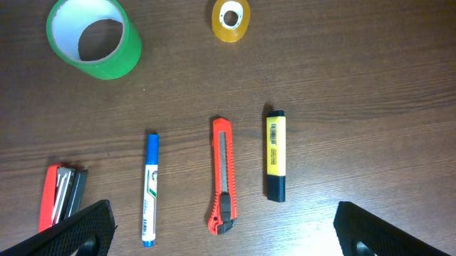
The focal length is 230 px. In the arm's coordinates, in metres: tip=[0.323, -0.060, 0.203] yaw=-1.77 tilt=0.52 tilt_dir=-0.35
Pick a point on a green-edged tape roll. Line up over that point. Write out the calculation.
Green-edged tape roll: pixel (75, 13)
Spot straight below the gripper: (212, 167)
Offset right in the image ≈ -0.168 m
Offset up in the image ≈ 0.187 m
Image right, in the arm's axes = (cos(yaw), sin(yaw)) = (cos(-1.77), sin(-1.77)) = (-0.198, -0.980)
Image up, in the arm's axes = (-sin(yaw), cos(yaw)) = (0.980, -0.198)
Move = offset right × image right + offset up × image up = -0.168 × (-0.198, -0.980) + 0.187 × (0.980, -0.198) = (0.217, 0.128) m
Target = tip + move = (0.323, -0.060) + (0.217, 0.128) = (0.540, 0.068) m
Length of the move = √(0.217² + 0.128²) = 0.252 m
Lined up before the move (within 0.02 m)? 0.252 ≥ 0.02, so no
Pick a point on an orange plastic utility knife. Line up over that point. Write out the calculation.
Orange plastic utility knife: pixel (224, 216)
Spot straight below the gripper: (212, 167)
Offset right in the image ≈ 0.014 m
Offset up in the image ≈ -0.059 m
Image right, in the arm's axes = (cos(yaw), sin(yaw)) = (cos(-1.77), sin(-1.77)) = (-0.198, -0.980)
Image up, in the arm's axes = (-sin(yaw), cos(yaw)) = (0.980, -0.198)
Move = offset right × image right + offset up × image up = 0.014 × (-0.198, -0.980) + (-0.059) × (0.980, -0.198) = (-0.061, -0.002) m
Target = tip + move = (0.323, -0.060) + (-0.061, -0.002) = (0.262, -0.062) m
Length of the move = √((-0.061)² + (-0.002)²) = 0.061 m
Lined up before the move (within 0.02 m)? 0.061 ≥ 0.02, so no
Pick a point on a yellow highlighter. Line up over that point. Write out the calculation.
Yellow highlighter: pixel (276, 124)
Spot straight below the gripper: (212, 167)
Offset right in the image ≈ 0.080 m
Offset up in the image ≈ 0.057 m
Image right, in the arm's axes = (cos(yaw), sin(yaw)) = (cos(-1.77), sin(-1.77)) = (-0.198, -0.980)
Image up, in the arm's axes = (-sin(yaw), cos(yaw)) = (0.980, -0.198)
Move = offset right × image right + offset up × image up = 0.080 × (-0.198, -0.980) + 0.057 × (0.980, -0.198) = (0.040, -0.090) m
Target = tip + move = (0.323, -0.060) + (0.040, -0.090) = (0.363, -0.150) m
Length of the move = √(0.040² + (-0.090)²) = 0.098 m
Lined up before the move (within 0.02 m)? 0.098 ≥ 0.02, so no
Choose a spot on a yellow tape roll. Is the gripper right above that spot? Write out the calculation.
Yellow tape roll: pixel (230, 32)
Spot straight below the gripper: (212, 167)
Offset right in the image ≈ 0.021 m
Offset up in the image ≈ 0.179 m
Image right, in the arm's axes = (cos(yaw), sin(yaw)) = (cos(-1.77), sin(-1.77)) = (-0.198, -0.980)
Image up, in the arm's axes = (-sin(yaw), cos(yaw)) = (0.980, -0.198)
Move = offset right × image right + offset up × image up = 0.021 × (-0.198, -0.980) + 0.179 × (0.980, -0.198) = (0.171, -0.056) m
Target = tip + move = (0.323, -0.060) + (0.171, -0.056) = (0.494, -0.116) m
Length of the move = √(0.171² + (-0.056)²) = 0.180 m
Lined up (within 0.02 m)? 0.180 ≥ 0.02, so no
